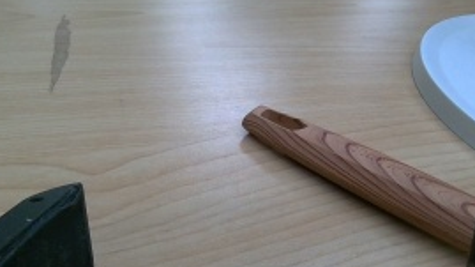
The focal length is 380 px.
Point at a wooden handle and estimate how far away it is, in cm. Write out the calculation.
Pixel: (399, 188)
Edges: (353, 191), (373, 150)
Size in pixels = √((373 − 353)² + (191 − 150)²) = 46 px
Real size ≈ 1.9 cm
Depth = focal length × real size ÷ size in pixels = 380 × 1.9 ÷ 46 = 15.7 cm
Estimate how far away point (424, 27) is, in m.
0.297
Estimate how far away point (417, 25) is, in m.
0.297
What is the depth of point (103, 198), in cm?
15.2
